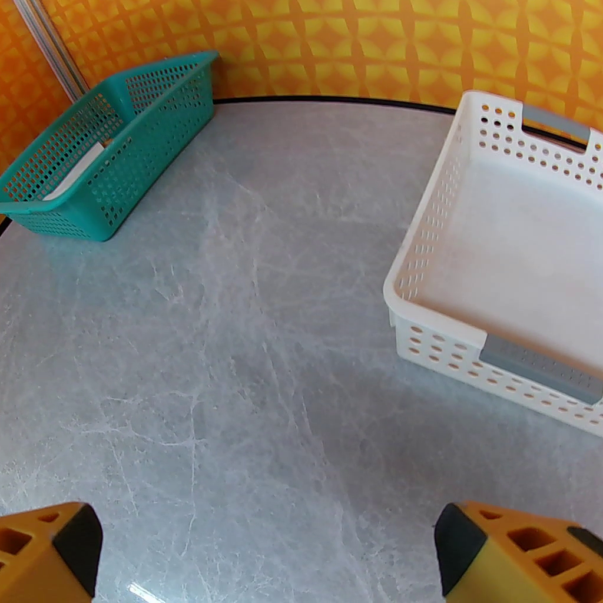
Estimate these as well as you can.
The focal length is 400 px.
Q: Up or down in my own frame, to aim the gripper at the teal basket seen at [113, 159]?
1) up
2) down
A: 1
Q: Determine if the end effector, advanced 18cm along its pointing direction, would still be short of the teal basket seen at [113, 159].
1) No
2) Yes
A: 2
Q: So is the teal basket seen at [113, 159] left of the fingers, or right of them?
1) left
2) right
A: 1
